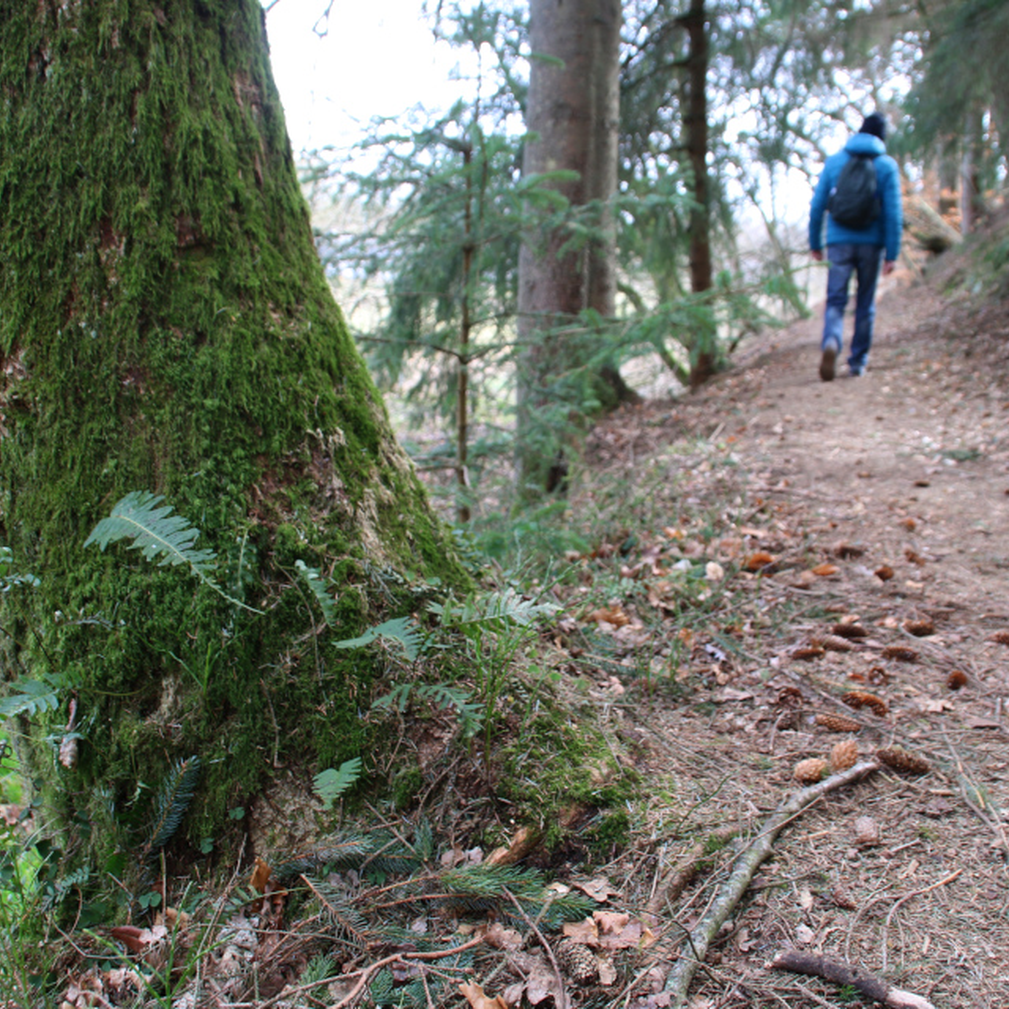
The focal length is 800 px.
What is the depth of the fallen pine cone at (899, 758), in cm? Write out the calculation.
Edge pixels: (876, 750), (929, 771)
True size: about 15.2 cm
Size in pixels = sqrt((929 - 876)^2 + (771 - 750)^2) = 57 px
Distance = focal length * true size / size in pixels = 800 * 15.2 / 57 = 213.3 cm
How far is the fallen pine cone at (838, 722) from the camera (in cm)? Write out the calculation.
Edge pixels: (814, 718), (862, 727)
True size: about 14.3 cm
Size in pixels = sqrt((862 - 814)^2 + (727 - 718)^2) = 49 px
Distance = focal length * true size / size in pixels = 800 * 14.3 / 49 = 233.5 cm
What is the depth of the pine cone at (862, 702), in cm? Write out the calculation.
Edge pixels: (842, 695), (888, 709)
True size: about 15.0 cm
Size in pixels = sqrt((888 - 842)^2 + (709 - 695)^2) = 48 px
Distance = focal length * true size / size in pixels = 800 * 15.0 / 48 = 250.0 cm
